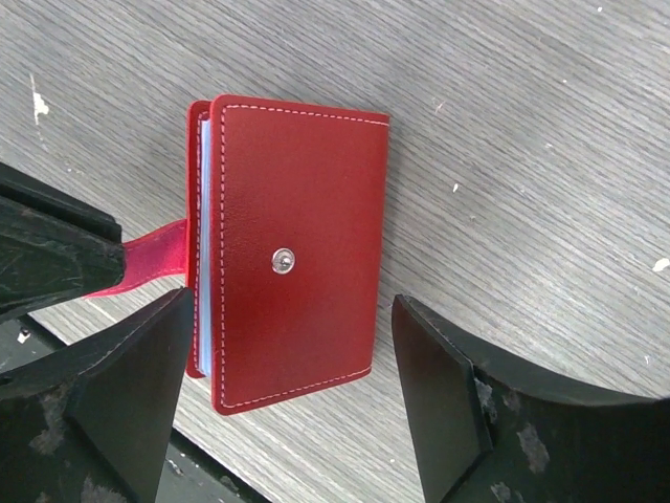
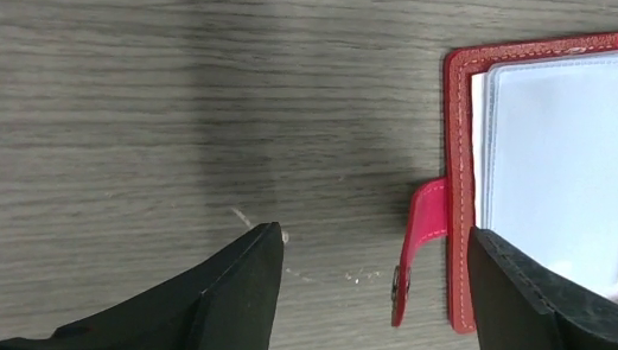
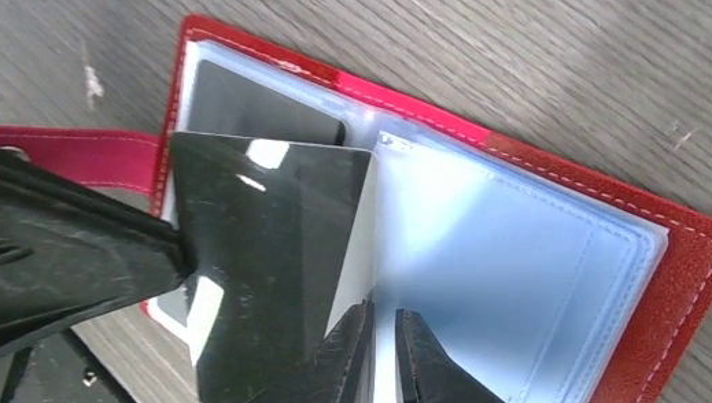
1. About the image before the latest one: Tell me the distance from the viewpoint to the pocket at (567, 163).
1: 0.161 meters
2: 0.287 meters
1
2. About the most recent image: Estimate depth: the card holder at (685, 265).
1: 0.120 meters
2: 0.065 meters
1
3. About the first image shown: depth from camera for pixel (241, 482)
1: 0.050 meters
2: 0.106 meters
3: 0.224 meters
3
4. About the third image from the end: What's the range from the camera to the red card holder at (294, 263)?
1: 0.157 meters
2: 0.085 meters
1
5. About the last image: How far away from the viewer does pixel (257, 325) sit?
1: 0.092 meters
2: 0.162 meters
2
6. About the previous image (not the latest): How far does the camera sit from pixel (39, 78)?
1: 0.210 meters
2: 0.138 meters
2
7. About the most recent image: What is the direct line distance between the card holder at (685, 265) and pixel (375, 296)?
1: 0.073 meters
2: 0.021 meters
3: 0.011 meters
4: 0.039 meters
1
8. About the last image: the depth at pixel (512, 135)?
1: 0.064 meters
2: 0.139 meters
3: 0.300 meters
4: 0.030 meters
2
